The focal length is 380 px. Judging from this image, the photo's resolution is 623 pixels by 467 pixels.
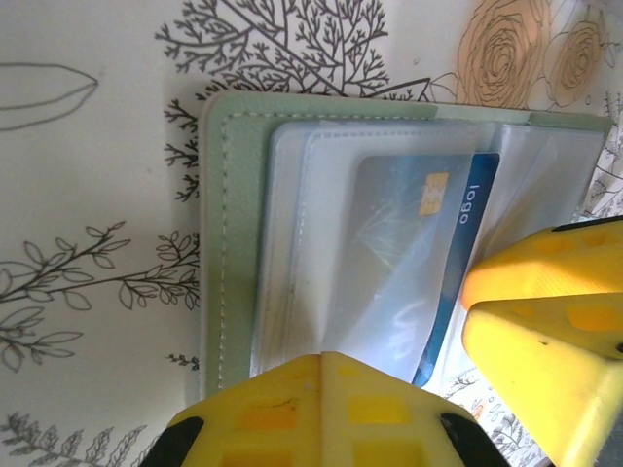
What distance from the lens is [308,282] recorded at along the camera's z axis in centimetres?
9.0

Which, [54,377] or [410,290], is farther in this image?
[410,290]

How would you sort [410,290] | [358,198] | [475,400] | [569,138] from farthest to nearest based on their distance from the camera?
[475,400] > [569,138] > [410,290] > [358,198]

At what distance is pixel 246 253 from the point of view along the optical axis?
7.9 cm

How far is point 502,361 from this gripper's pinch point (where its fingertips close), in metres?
0.05

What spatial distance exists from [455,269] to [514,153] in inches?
1.61

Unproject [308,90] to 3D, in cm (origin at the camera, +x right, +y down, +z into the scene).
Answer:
(-0.1, -2.8, 7.5)

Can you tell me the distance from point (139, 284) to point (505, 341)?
0.09 m

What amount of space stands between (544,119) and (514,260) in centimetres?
4.8

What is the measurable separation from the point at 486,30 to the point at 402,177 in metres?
0.04

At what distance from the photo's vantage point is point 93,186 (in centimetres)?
6.1

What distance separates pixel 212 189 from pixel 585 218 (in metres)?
0.18

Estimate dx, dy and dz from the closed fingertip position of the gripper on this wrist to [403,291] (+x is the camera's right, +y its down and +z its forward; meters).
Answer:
(0.024, -0.017, 0.018)

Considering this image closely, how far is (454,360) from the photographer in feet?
0.49

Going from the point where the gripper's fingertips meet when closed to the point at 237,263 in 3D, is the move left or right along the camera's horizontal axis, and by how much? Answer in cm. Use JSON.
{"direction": "left", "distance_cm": 1.8}

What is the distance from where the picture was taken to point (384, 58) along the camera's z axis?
0.08 meters

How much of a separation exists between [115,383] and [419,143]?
0.09m

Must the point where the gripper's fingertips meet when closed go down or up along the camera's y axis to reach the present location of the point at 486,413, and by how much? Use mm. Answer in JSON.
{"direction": "down", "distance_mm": 68}

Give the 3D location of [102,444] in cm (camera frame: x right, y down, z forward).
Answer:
(-4.6, 4.5, 8.1)

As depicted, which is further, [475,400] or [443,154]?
[475,400]

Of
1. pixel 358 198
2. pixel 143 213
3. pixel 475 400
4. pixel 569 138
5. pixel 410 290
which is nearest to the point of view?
pixel 143 213

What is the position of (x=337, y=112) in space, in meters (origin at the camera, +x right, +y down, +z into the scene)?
(0.005, -0.025, 0.079)

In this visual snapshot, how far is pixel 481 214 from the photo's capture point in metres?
0.12

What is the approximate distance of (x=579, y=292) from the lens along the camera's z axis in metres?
0.11

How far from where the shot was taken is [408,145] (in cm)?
9.1

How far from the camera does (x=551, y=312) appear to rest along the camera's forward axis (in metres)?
0.09

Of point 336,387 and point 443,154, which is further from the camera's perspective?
point 443,154
